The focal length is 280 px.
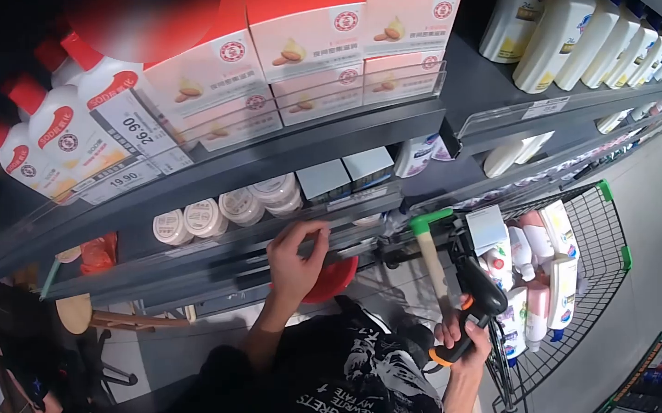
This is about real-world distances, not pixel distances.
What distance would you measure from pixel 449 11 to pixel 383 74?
2.87 inches

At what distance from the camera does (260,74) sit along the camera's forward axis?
0.533ft

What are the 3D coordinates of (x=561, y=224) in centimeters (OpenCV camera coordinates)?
(67.8, 6.1, 62.5)

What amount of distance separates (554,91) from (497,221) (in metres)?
0.27

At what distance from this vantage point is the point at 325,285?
1169 millimetres

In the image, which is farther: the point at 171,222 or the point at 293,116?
the point at 171,222

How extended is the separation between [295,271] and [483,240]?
1.164 feet

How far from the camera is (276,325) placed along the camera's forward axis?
36.3 cm

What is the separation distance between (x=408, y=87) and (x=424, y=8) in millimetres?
82

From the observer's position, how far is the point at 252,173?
0.23 meters

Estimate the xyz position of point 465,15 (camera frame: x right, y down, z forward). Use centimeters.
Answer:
(23.9, -33.8, 37.4)

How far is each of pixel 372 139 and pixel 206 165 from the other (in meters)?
0.15

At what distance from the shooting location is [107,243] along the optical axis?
437 millimetres

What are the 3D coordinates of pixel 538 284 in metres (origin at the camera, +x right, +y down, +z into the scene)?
(0.603, 0.233, 0.636)

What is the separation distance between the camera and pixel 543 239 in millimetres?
638

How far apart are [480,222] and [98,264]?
739 millimetres

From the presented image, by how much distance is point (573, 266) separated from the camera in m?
0.55

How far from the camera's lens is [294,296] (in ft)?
1.19

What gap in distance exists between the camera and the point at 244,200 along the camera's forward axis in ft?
1.40

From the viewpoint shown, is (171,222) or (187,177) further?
(171,222)
